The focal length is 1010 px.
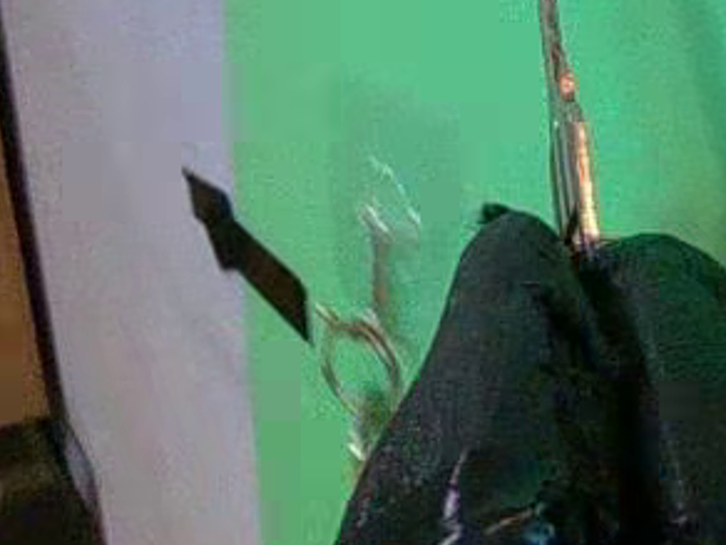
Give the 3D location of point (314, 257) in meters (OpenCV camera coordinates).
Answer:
(-0.012, -0.004, 0.253)

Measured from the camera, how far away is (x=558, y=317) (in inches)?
3.06

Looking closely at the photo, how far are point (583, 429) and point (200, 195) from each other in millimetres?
277

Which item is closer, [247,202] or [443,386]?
[443,386]

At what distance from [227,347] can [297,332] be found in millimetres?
76

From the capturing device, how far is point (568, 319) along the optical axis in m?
0.078

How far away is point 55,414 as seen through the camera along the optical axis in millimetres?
736

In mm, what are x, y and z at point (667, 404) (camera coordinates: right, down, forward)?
(21, 9, 67)

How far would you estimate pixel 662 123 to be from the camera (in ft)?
0.420

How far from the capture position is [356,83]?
210 millimetres

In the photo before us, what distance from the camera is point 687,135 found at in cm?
12.5

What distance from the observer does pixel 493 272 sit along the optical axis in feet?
0.286

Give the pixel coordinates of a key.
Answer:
[555,58]

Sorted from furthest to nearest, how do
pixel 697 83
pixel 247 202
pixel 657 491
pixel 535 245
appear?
pixel 247 202 > pixel 697 83 > pixel 535 245 > pixel 657 491

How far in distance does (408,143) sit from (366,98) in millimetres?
18

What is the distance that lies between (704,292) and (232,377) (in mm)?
272

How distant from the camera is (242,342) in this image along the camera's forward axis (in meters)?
0.328
